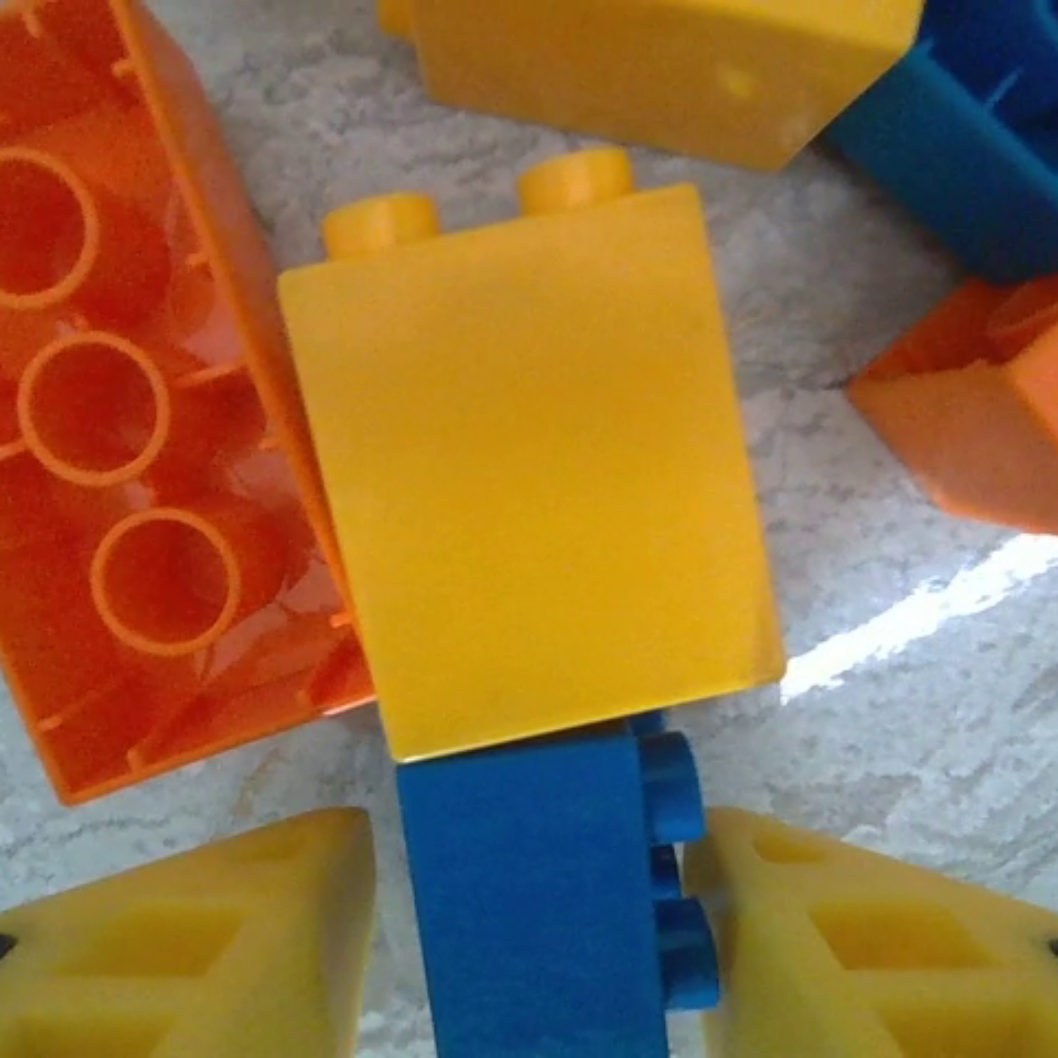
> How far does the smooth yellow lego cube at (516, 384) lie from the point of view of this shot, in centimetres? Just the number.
6.4
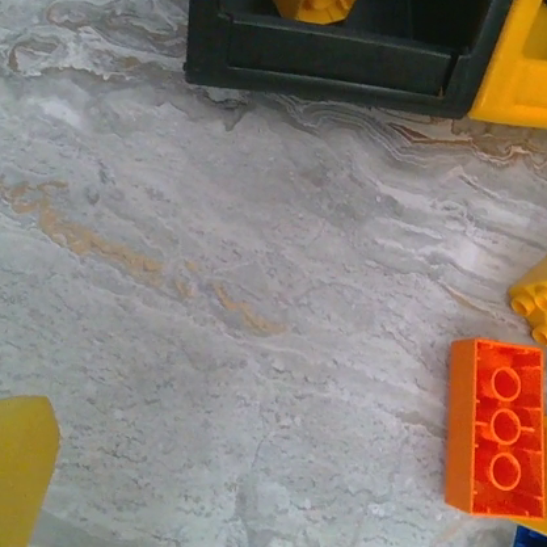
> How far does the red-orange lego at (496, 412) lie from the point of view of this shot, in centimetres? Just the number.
19.8
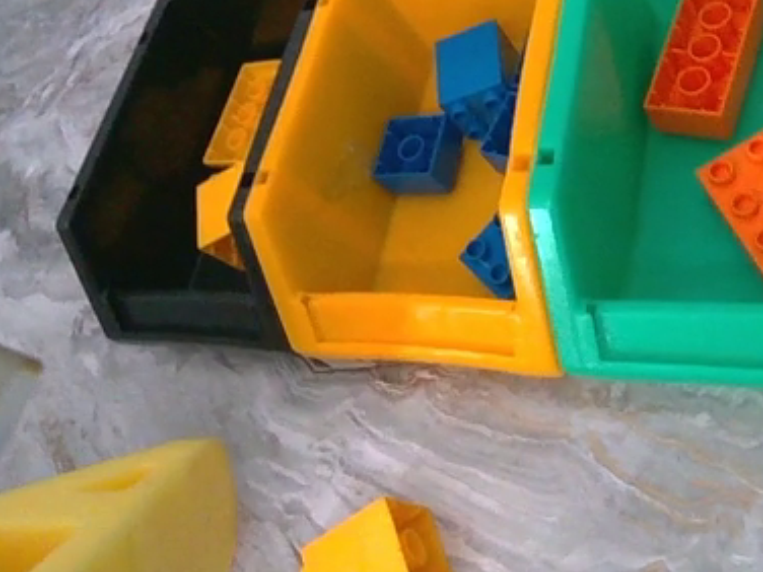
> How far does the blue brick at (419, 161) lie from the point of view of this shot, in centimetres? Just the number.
35.8
